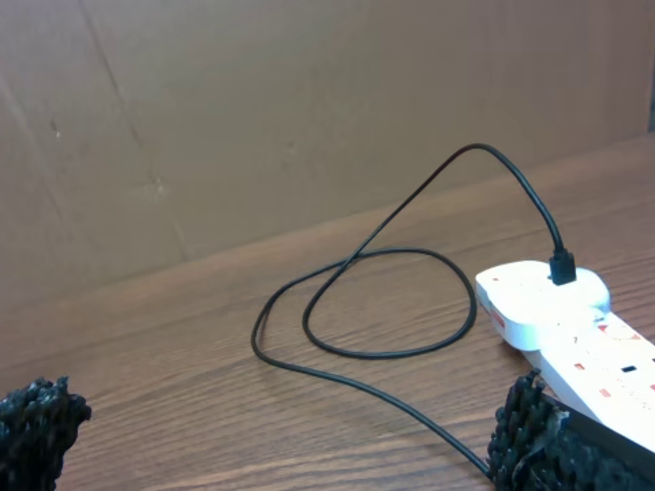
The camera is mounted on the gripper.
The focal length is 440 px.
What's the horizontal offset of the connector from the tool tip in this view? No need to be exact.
Right 18 centimeters
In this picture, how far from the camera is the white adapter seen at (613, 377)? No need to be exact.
About 25 centimeters
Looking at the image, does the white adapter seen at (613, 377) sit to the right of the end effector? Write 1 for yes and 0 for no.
1
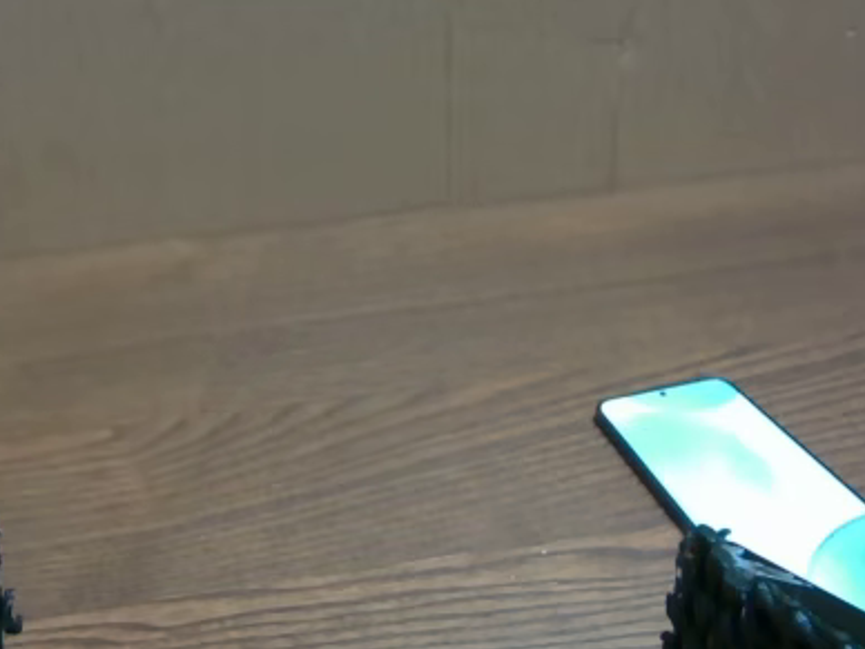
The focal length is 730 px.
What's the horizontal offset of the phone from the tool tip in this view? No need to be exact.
Right 17 centimeters
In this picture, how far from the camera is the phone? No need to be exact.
About 32 centimeters
